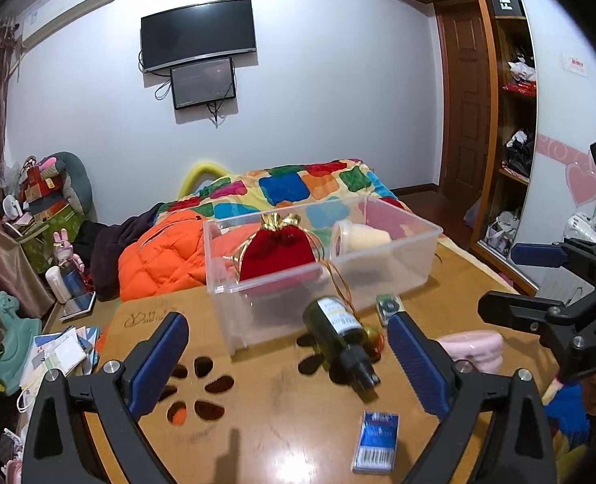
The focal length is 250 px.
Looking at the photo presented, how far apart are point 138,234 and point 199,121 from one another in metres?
1.000

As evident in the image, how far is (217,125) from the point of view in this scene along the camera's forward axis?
144.5 centimetres

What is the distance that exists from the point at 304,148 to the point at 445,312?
168.1cm

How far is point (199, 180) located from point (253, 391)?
63.82 inches

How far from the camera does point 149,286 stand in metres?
0.346

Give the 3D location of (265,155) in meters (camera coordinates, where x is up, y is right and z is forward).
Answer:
(0.607, -0.226, 1.660)

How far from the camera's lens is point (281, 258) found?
239 millimetres

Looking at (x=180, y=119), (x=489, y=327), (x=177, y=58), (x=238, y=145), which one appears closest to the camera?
(x=489, y=327)

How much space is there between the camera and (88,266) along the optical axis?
76.0 cm

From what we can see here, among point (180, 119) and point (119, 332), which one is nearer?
point (119, 332)

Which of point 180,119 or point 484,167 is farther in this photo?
point 484,167

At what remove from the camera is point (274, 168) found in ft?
3.147

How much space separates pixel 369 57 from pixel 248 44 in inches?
37.29

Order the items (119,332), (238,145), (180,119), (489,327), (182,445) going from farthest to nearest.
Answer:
(238,145)
(180,119)
(119,332)
(489,327)
(182,445)

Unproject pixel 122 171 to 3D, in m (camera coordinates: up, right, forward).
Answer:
(0.484, -1.191, 1.331)

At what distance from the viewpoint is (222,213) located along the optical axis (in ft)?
2.460

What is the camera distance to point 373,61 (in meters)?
1.509

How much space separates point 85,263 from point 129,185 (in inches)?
33.46

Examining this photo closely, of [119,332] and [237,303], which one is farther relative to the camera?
[119,332]

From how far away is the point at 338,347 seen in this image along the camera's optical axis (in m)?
0.178

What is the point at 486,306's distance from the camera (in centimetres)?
10.4

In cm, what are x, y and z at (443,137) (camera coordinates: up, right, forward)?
(100.8, 141.8, 196.0)

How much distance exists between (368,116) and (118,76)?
187.3cm
